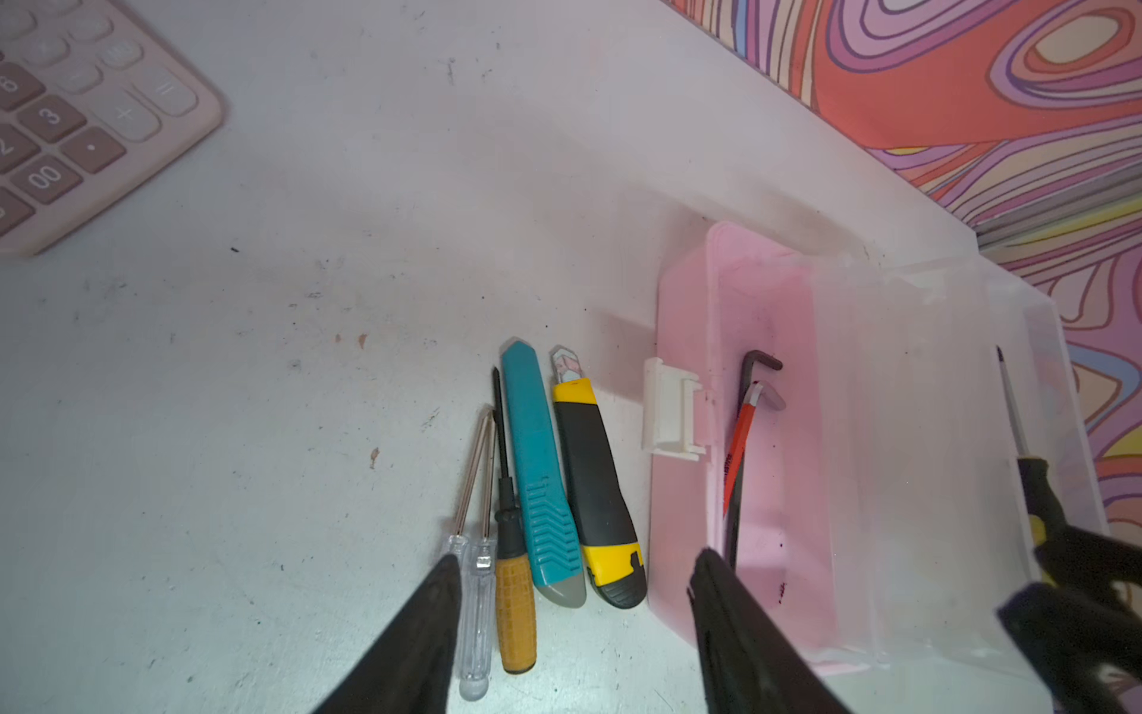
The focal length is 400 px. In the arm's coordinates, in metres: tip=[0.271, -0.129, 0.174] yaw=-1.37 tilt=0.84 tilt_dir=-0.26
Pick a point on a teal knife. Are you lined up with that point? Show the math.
Teal knife: at (538, 470)
Spot straight below the gripper: (448, 512)
Offset right in the picture ≈ 0.050 m
Offset up in the picture ≈ 0.022 m
Picture right, in the arm's axes = (cos(yaw), sin(yaw)) = (cos(-1.37), sin(-1.37)) = (0.199, -0.980)
Picture up, in the arm's axes = (-sin(yaw), cos(yaw)) = (0.980, 0.199)
Move = offset right × picture right + offset up × picture up = 0.050 × (0.199, -0.980) + 0.022 × (0.980, 0.199) = (0.032, -0.045) m
Goal = tip + move = (0.271, -0.129) + (0.032, -0.045) = (0.303, -0.174) m
Length of the move = √(0.032² + (-0.045)²) = 0.055 m
Lined up (within 0.02 m)? 0.055 ≥ 0.02, so no
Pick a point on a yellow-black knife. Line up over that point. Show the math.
Yellow-black knife: at (593, 481)
Spot straight below the gripper: (448, 512)
Offset right in the picture ≈ 0.089 m
Offset up in the picture ≈ 0.016 m
Picture right, in the arm's axes = (cos(yaw), sin(yaw)) = (cos(-1.37), sin(-1.37)) = (0.199, -0.980)
Picture up, in the arm's axes = (-sin(yaw), cos(yaw)) = (0.980, 0.199)
Move = offset right × picture right + offset up × picture up = 0.089 × (0.199, -0.980) + 0.016 × (0.980, 0.199) = (0.033, -0.084) m
Goal = tip + move = (0.271, -0.129) + (0.033, -0.084) = (0.304, -0.213) m
Length of the move = √(0.033² + (-0.084)²) = 0.090 m
Lined up before the move (within 0.02 m)? 0.090 ≥ 0.02, so no
